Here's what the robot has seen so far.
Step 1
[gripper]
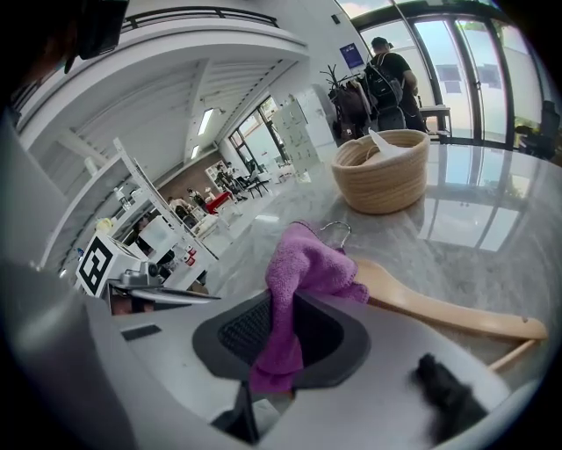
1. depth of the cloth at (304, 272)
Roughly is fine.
0.1 metres
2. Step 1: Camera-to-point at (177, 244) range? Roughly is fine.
1.0 metres
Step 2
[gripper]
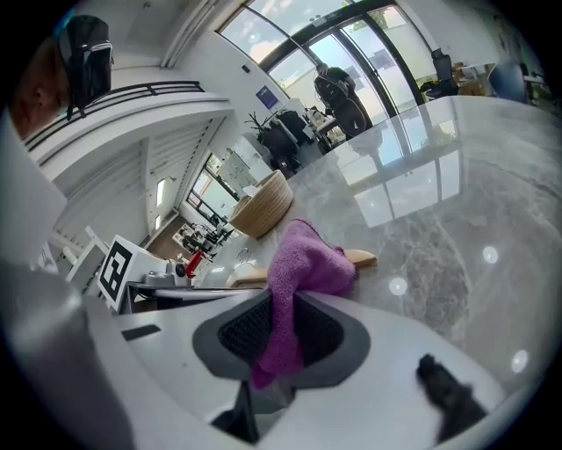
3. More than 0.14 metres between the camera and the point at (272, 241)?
Yep
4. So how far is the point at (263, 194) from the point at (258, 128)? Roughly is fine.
2.5 metres
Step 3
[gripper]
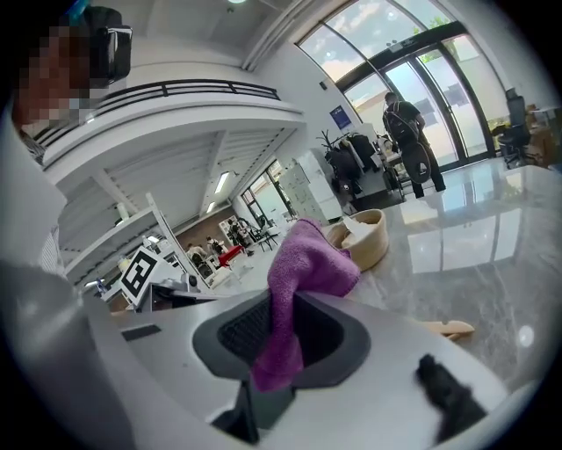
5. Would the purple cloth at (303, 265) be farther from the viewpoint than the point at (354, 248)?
Nope
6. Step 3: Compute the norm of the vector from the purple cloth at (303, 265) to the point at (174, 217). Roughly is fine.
5.4 metres
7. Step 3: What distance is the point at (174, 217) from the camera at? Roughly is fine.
3.9 metres
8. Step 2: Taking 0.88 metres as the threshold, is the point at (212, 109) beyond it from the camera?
Yep
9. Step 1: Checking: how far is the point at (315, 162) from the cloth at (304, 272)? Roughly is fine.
3.2 metres
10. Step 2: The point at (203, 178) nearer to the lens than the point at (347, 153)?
Nope
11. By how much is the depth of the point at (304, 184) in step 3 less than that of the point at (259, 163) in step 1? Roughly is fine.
1.4 metres
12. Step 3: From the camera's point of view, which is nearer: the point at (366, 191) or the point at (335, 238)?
The point at (335, 238)
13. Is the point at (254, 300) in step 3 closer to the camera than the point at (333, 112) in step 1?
Yep
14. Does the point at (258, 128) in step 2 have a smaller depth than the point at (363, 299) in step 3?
Nope
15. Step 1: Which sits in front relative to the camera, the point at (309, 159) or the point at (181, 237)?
The point at (181, 237)
